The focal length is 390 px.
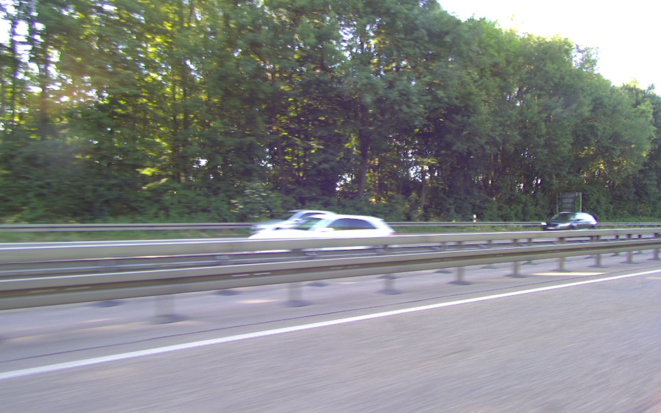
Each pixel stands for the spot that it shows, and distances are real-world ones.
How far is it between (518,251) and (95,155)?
19399mm

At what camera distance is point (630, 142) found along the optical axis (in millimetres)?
43325

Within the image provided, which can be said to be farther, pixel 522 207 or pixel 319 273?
pixel 522 207

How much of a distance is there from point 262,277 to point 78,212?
1873cm

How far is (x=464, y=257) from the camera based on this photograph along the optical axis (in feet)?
26.3

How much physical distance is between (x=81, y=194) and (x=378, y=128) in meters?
19.5

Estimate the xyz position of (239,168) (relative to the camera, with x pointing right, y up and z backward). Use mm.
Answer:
(-5778, 2337, -24424)

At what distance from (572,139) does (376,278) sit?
3758 centimetres

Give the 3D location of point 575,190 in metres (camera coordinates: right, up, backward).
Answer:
(26.39, 1.63, -42.56)

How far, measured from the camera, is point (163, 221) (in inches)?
812

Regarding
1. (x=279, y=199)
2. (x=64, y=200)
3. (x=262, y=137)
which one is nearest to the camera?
(x=64, y=200)

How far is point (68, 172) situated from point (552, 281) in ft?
69.0

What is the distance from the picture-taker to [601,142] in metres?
42.0

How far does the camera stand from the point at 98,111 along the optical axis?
18.5 meters

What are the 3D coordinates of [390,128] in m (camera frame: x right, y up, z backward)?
(4.19, 5.22, -27.09)

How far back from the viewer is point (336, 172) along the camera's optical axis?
98.0ft

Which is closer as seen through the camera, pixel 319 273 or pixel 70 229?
pixel 319 273

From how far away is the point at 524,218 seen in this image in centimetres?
3525

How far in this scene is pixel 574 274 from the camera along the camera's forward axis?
356 inches

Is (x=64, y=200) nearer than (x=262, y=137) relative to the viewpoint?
Yes

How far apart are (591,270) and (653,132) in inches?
2066

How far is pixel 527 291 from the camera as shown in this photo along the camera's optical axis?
7.15 metres

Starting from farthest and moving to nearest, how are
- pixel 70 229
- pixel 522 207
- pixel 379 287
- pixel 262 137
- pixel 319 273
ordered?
1. pixel 522 207
2. pixel 262 137
3. pixel 70 229
4. pixel 379 287
5. pixel 319 273
